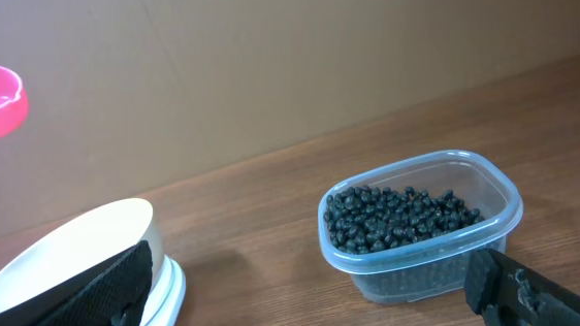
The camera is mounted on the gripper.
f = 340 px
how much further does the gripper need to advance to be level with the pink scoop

18.9 cm.

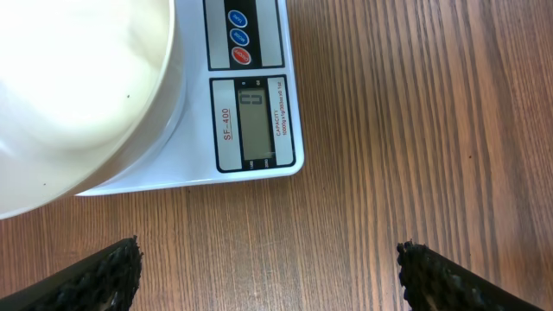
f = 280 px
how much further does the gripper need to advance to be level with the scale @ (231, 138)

11.3 cm.

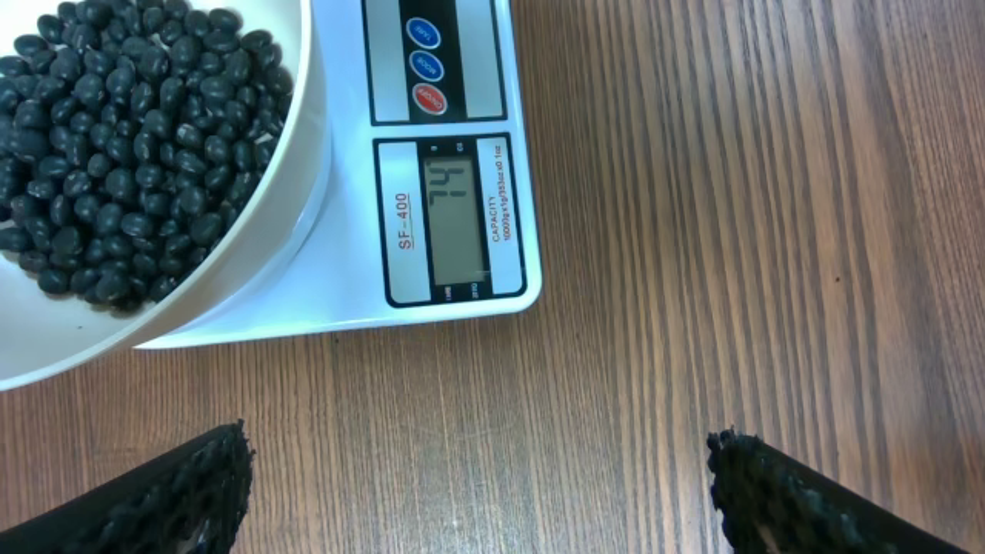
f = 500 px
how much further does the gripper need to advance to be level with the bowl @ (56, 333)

6.3 cm.

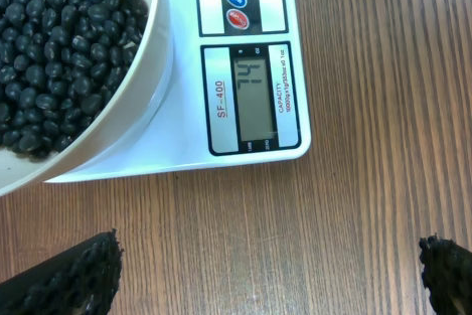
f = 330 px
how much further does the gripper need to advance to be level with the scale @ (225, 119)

11.2 cm.

